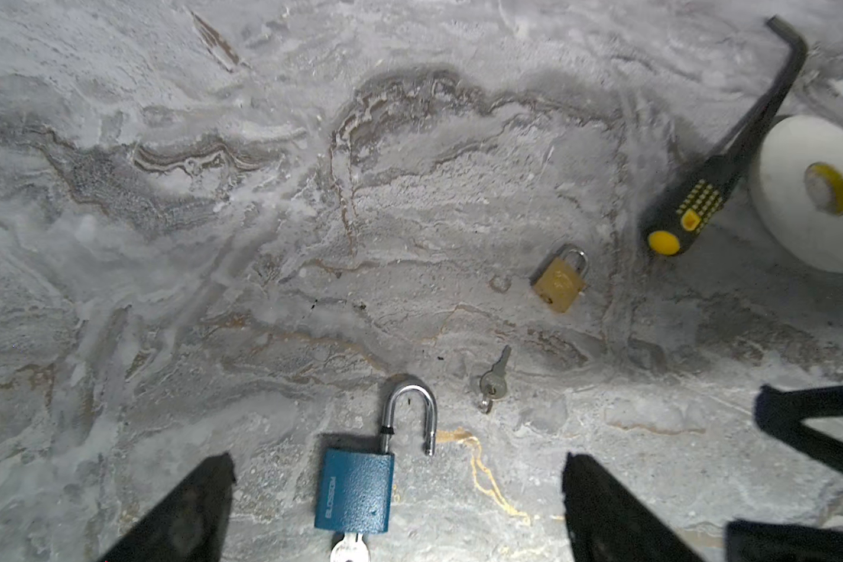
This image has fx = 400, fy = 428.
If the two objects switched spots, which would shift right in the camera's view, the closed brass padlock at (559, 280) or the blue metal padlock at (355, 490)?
the blue metal padlock
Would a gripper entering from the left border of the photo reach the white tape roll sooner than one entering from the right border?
no
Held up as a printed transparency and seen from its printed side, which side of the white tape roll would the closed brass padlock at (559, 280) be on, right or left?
left
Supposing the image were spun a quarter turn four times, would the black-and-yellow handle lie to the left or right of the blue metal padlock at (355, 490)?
right
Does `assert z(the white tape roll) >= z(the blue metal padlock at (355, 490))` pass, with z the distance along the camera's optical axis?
yes
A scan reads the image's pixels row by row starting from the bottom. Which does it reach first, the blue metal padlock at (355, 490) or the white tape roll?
the blue metal padlock
